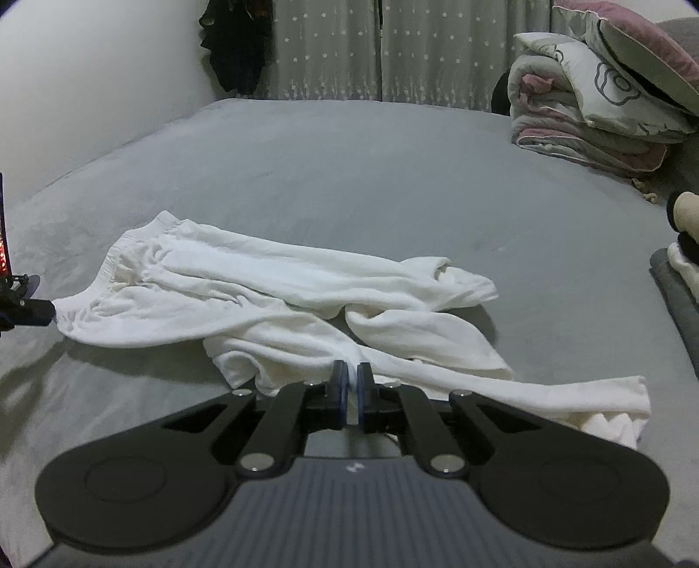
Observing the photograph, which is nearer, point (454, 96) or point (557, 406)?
point (557, 406)

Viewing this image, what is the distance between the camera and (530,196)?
1.517 ft

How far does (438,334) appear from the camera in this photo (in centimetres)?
18.3

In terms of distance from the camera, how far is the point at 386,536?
0.131 feet

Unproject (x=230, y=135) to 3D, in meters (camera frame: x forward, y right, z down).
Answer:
(0.823, -0.353, -0.447)

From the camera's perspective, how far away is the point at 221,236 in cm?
31.8

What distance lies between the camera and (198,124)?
42.76 inches

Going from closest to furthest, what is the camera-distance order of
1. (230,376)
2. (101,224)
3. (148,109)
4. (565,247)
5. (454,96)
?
(230,376), (565,247), (101,224), (148,109), (454,96)

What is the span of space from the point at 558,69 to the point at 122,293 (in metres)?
1.02

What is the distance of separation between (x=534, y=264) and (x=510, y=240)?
0.05m

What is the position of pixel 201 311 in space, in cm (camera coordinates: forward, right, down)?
(21.1, -10.5, 1.5)

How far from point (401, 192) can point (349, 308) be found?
0.30 metres

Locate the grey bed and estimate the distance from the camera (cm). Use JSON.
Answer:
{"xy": [349, 166], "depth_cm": 54.7}

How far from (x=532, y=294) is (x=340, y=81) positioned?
8.034ft

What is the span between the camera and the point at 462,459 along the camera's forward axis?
2.29 inches

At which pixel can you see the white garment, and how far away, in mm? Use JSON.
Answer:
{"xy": [279, 297], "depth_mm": 222}

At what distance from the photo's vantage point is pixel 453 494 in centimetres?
4.8

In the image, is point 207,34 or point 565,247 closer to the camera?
point 565,247

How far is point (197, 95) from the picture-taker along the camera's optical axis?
1981mm
